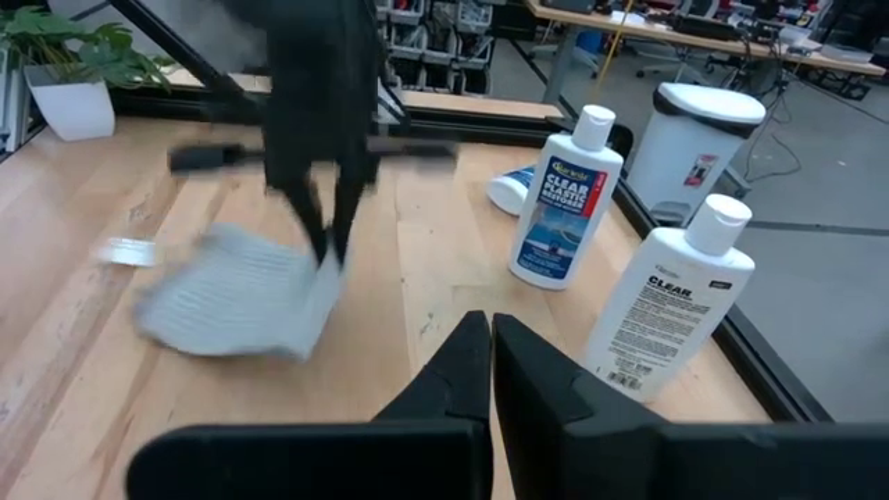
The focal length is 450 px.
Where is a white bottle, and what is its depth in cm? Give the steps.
Pixel: (686, 275)
Edges: (629, 263), (718, 322)
Size in the image = √((718 − 629)² + (322 − 263)²) = 107 px
Physical size ≈ 7.3 cm
Depth = focal length × physical size ÷ size in the image = 450 × 7.3 ÷ 107 = 30.7 cm
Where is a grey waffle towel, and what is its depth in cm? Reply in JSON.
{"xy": [245, 303], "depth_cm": 38.4}
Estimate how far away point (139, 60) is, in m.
0.53
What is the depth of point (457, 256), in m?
0.48
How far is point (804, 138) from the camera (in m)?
3.53
